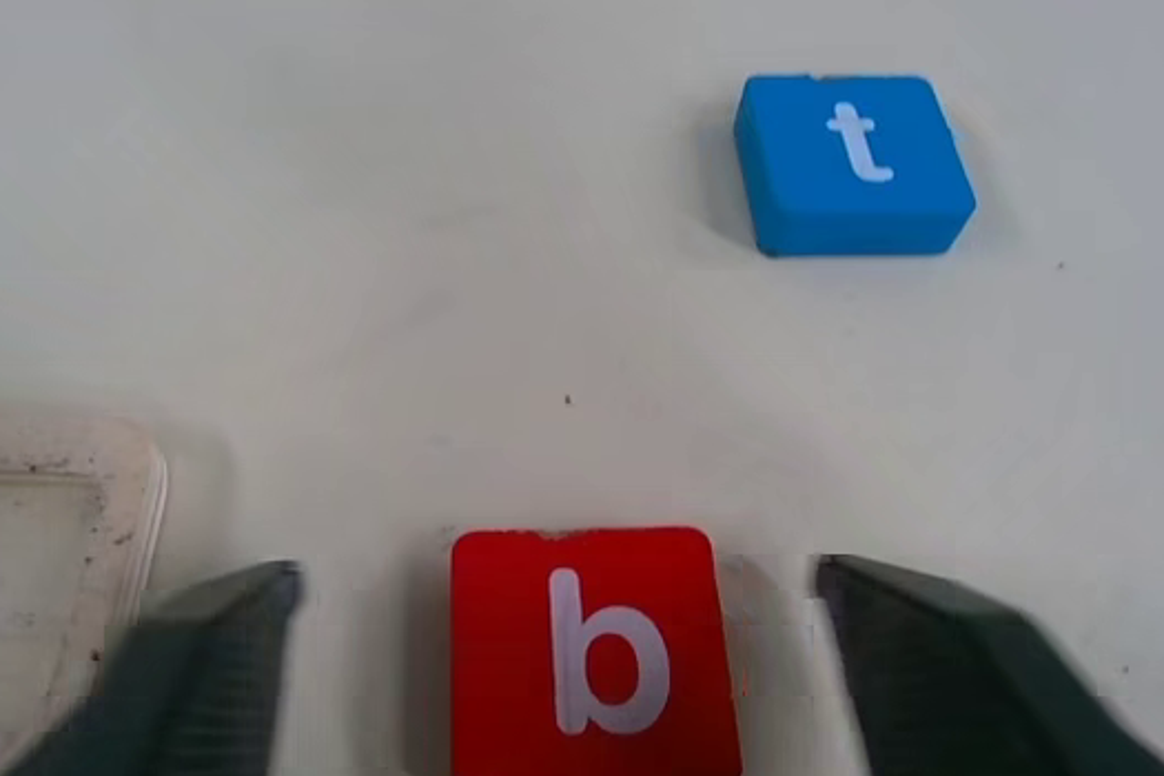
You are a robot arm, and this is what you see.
In a y-up frame laid over the photo, is the y component of the offset vector from the blue block at (852, 169) toward the red block at (590, 679) positive or negative? Return JSON. Answer: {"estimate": "negative"}
A person facing toward the camera: which side of the blue block at (852, 169) is the red block at (590, 679) on for them, right or left? Return JSON. Answer: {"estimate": "right"}
Sliding the red block at (590, 679) toward the blue block at (852, 169)? Push it right or left, as the camera sees it? Return JSON. Answer: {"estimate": "right"}
